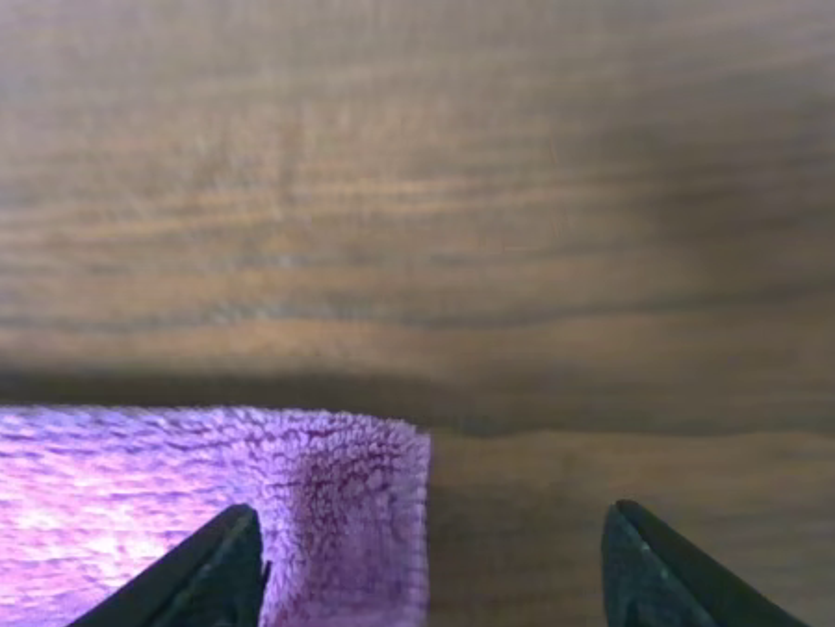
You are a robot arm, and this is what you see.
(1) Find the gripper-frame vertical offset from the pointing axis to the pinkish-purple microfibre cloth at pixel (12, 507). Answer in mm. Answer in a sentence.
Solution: The up/down move of the end effector in its own frame that lines it up with the pinkish-purple microfibre cloth at pixel (12, 507) is 22 mm down.
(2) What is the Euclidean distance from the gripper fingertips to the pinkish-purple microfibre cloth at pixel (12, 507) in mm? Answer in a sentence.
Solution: Measured from the fingertips, the pinkish-purple microfibre cloth is 103 mm away.
